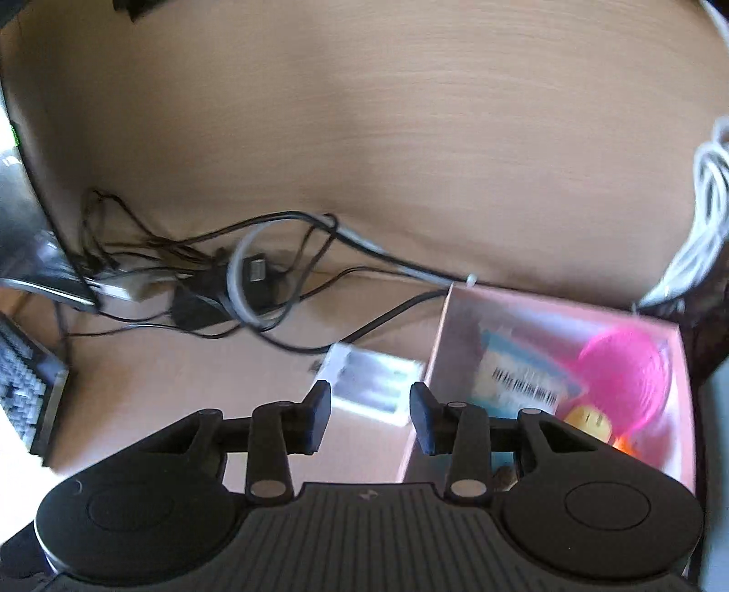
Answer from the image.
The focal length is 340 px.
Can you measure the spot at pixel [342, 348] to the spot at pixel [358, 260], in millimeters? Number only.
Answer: 97
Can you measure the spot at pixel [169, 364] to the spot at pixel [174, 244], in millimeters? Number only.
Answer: 154
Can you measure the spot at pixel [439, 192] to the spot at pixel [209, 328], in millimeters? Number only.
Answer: 250
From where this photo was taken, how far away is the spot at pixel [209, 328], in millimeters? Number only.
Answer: 309
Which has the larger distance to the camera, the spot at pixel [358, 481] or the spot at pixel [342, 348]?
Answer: spot at pixel [342, 348]
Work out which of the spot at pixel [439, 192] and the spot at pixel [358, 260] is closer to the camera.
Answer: spot at pixel [439, 192]
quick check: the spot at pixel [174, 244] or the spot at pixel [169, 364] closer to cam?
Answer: spot at pixel [169, 364]
